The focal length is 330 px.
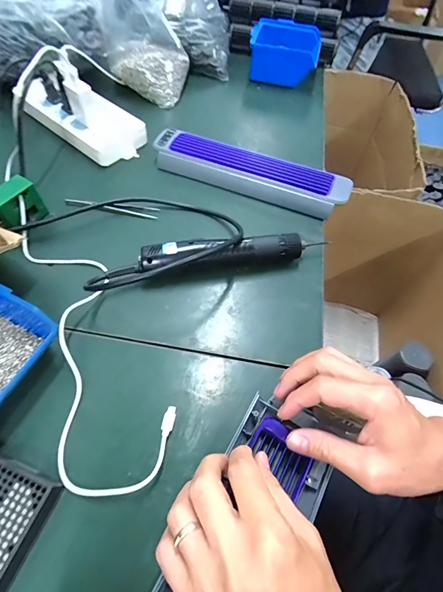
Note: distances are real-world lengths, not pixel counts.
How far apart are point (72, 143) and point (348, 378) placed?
527mm

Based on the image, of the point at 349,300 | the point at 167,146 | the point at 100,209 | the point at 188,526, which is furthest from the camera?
the point at 349,300

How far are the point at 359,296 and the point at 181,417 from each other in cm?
101.2

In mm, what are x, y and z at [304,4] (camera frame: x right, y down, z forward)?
(165, -580, 649)

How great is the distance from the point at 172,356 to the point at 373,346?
1043 millimetres

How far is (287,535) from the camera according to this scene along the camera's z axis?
18.0 centimetres

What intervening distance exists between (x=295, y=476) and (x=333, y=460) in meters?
0.056

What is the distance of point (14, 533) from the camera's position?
26.1 cm

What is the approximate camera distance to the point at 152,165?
0.519 metres

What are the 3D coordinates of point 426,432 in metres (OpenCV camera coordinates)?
(0.158, 0.105, 0.250)

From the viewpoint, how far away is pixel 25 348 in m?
0.340

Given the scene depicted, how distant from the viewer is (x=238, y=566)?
174 mm

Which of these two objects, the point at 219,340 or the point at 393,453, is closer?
the point at 393,453

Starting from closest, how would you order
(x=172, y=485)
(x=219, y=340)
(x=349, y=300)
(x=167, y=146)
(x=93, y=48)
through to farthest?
1. (x=172, y=485)
2. (x=219, y=340)
3. (x=167, y=146)
4. (x=93, y=48)
5. (x=349, y=300)

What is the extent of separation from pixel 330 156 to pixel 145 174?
3.875ft

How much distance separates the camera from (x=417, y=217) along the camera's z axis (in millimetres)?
829

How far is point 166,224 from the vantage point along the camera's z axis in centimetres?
45.7

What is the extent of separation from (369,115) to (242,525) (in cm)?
142.1

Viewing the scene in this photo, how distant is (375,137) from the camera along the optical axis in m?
1.270

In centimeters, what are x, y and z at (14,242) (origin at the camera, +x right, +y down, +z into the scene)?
(-22.1, -5.7, 34.7)

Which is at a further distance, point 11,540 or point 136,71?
point 136,71

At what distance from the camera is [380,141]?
1261 millimetres

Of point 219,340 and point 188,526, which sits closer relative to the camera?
point 188,526
